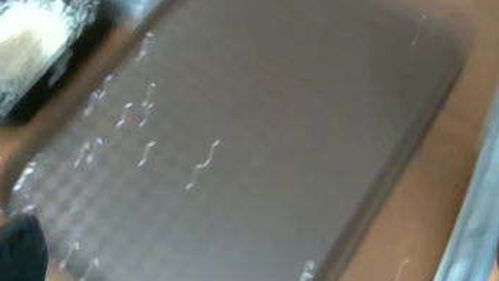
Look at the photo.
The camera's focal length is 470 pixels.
[request] Whether the tray @ (205,187) is to the gripper's right.
A) Yes
B) No
[reply] B
[request] What's the z-distance of the tray @ (205,187) from the camera?
A) 79.9 cm
B) 41.5 cm
[reply] B
